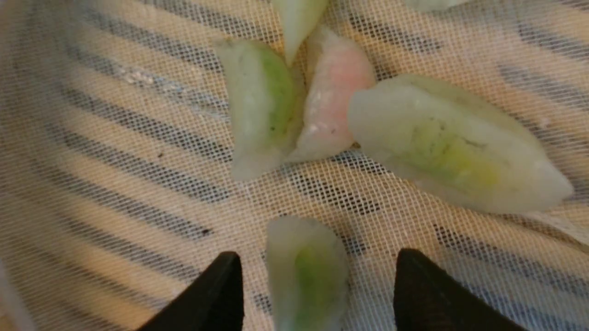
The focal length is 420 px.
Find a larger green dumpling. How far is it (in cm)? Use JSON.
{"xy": [451, 151], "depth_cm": 11.8}
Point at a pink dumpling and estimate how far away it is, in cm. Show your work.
Location: (336, 101)
Opposite edges: (326, 157), (345, 38)
Apparent span = √((345 − 326)² + (157 − 38)²) = 121 px
Real span ≈ 3.6 cm
Depth = focal length × real span / apparent span = 420 × 3.6 / 121 = 12.5 cm
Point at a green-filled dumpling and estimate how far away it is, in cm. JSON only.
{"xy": [305, 271], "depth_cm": 12.7}
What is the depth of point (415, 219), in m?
0.13
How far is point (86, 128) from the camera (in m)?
0.14
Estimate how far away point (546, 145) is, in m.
0.12
